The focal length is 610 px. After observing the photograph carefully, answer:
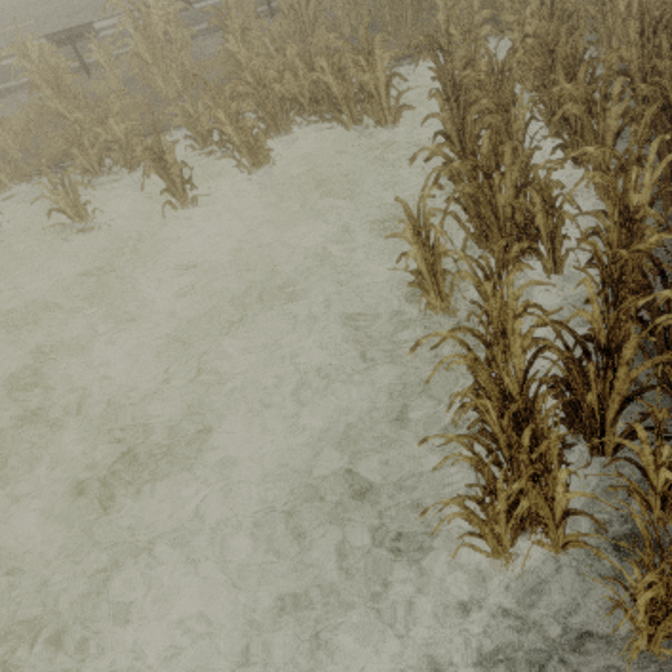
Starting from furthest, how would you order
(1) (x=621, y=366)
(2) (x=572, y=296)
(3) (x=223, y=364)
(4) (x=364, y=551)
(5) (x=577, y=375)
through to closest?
(3) (x=223, y=364) → (2) (x=572, y=296) → (4) (x=364, y=551) → (5) (x=577, y=375) → (1) (x=621, y=366)

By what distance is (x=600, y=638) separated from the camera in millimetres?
4365

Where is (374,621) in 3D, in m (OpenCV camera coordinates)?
(0.32, 2.22, 4.98)

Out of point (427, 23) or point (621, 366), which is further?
point (427, 23)

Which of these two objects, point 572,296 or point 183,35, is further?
point 183,35

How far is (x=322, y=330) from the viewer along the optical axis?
24.1 ft

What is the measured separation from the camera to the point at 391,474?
578cm

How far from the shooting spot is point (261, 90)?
375 inches

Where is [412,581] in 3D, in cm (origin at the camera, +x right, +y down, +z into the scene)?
(64, 196, 508)

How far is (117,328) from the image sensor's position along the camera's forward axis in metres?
8.49

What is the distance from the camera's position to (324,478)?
6.00m

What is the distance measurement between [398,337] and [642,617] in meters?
3.77

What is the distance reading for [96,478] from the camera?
22.7ft

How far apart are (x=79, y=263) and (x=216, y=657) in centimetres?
657

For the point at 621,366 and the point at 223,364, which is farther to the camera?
the point at 223,364

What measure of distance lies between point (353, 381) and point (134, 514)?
257cm

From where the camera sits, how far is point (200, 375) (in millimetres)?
7511

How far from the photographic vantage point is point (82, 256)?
387 inches

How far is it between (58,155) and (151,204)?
1.87 metres

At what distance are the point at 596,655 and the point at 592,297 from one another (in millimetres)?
2506

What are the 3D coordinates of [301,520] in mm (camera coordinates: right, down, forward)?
(-290, 1663, 5779)

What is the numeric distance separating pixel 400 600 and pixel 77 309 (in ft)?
20.6

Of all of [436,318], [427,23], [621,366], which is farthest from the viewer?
[427,23]
